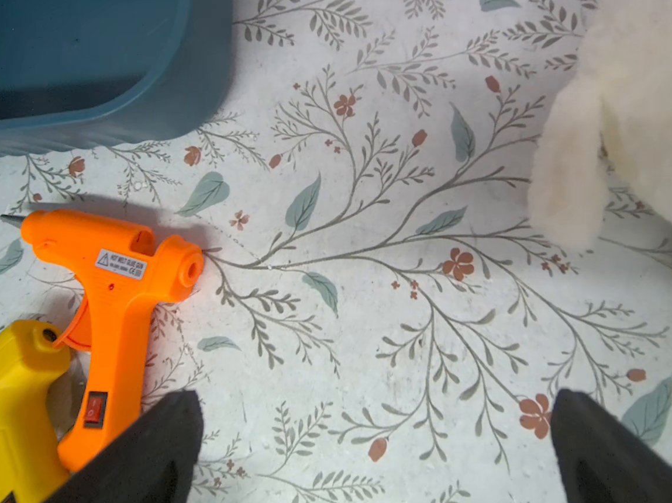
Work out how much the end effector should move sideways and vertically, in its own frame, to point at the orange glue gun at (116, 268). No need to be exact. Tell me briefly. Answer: Shift 14 centimetres to the left and 4 centimetres down.
